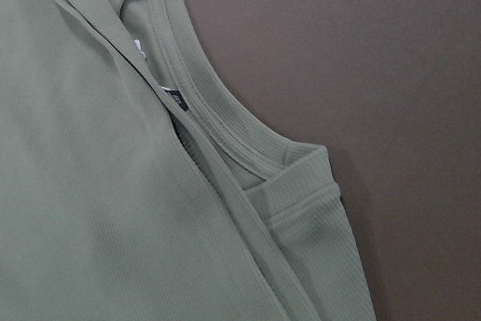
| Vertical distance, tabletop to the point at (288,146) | 0 inches |
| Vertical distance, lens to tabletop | 9 inches |
